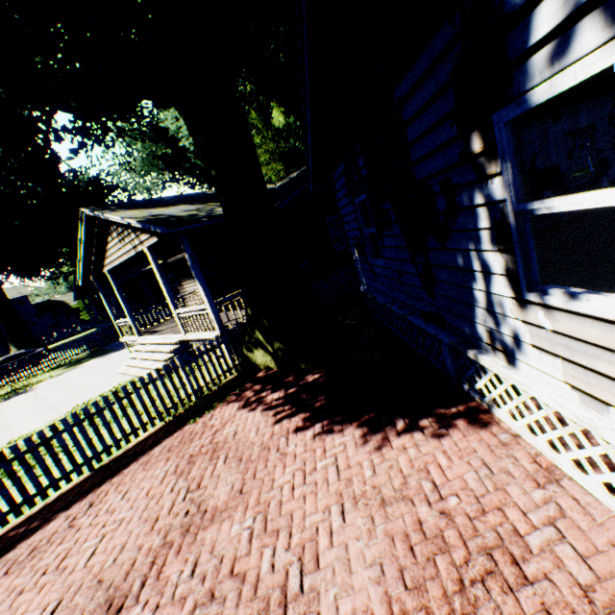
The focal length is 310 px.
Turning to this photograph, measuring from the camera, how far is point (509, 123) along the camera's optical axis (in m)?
2.47

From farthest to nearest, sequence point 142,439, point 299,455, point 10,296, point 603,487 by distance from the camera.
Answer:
1. point 10,296
2. point 142,439
3. point 299,455
4. point 603,487

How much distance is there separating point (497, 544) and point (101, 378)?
15941 mm

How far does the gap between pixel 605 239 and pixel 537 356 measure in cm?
607

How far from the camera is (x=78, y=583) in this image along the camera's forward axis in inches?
151

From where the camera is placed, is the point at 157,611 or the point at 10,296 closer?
the point at 157,611

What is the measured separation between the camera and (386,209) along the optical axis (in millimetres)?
5520

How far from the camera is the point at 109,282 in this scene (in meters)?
28.4

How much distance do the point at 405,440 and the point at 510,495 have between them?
54.2 inches

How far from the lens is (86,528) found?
4.75 m

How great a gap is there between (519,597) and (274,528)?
2.45 meters

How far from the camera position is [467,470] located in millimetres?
3588

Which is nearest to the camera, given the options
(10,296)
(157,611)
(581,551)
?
(581,551)

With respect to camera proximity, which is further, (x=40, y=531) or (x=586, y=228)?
(x=586, y=228)

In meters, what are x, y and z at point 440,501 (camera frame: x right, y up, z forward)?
(1.44, -2.10, 3.34)

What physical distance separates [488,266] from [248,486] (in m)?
4.29

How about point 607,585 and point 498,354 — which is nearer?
point 607,585

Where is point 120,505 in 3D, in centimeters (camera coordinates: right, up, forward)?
(-303, -322, 499)

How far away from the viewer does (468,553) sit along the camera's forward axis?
279 cm

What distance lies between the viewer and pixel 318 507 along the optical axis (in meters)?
3.75

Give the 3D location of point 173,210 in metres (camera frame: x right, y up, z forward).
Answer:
(-4.62, 3.33, 10.60)

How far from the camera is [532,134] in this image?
9.20m

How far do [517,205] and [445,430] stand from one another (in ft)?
10.2
